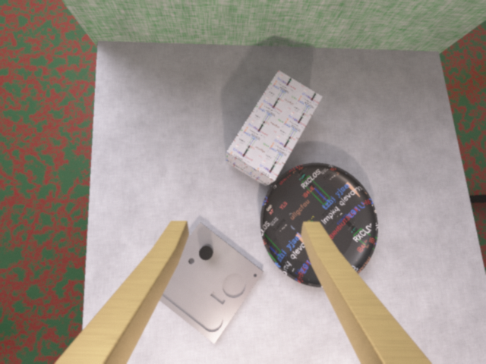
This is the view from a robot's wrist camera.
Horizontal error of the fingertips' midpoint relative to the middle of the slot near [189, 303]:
17 centimetres
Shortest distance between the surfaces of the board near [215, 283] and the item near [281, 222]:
3 centimetres
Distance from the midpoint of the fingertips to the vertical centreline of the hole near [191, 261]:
11 centimetres
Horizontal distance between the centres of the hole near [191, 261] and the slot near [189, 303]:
7 centimetres
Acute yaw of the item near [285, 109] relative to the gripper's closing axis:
60°
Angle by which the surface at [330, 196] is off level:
0°
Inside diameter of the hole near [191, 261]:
1 centimetre
